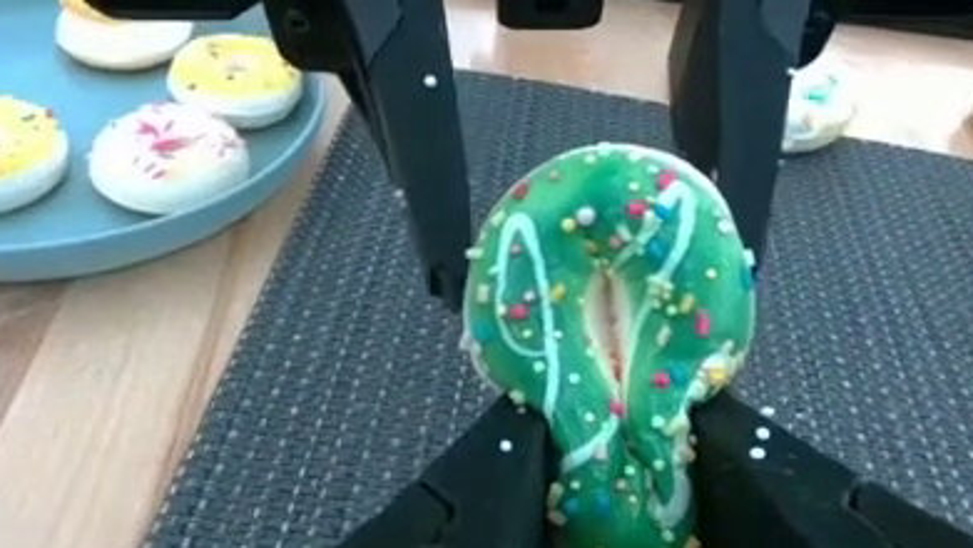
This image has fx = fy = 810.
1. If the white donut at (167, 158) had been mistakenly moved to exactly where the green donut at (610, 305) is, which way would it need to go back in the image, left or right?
left
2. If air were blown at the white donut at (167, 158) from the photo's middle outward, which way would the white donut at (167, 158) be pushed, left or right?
left
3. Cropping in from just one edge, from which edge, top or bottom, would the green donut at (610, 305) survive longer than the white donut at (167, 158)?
top
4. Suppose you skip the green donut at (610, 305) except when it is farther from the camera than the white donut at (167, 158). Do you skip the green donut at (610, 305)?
yes
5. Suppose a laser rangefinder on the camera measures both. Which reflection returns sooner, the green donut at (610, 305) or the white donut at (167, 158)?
the green donut
